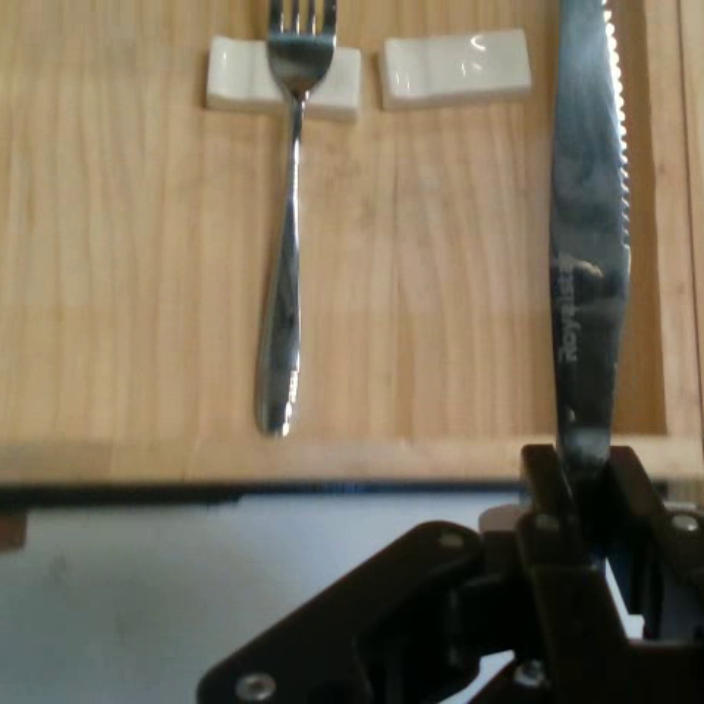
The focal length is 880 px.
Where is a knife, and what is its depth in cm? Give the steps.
Pixel: (588, 250)
Opposite edges: (550, 249), (628, 249)
Size in the image = 628 - 550 = 78 px
Physical size ≈ 1.4 cm
Distance = focal length · physical size / size in the image = 880 · 1.4 / 78 = 15.8 cm
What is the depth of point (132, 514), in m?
0.438
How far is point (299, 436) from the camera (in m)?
0.427
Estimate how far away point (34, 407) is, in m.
0.420
